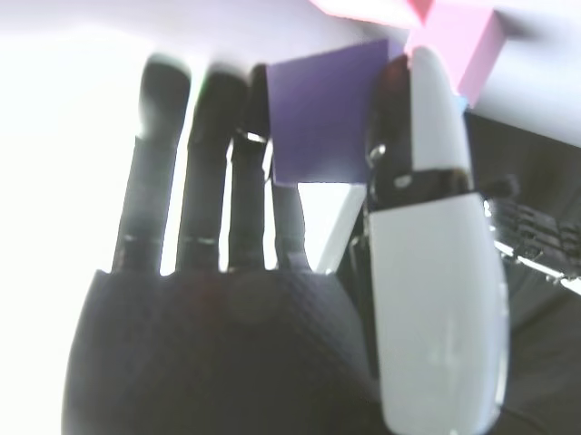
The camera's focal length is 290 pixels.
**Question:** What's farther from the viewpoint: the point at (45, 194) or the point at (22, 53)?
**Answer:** the point at (45, 194)

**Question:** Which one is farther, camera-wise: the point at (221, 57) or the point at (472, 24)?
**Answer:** the point at (221, 57)

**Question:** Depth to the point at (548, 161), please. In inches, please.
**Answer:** about 22.2 in

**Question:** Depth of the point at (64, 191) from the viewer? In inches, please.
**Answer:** about 9.2 in

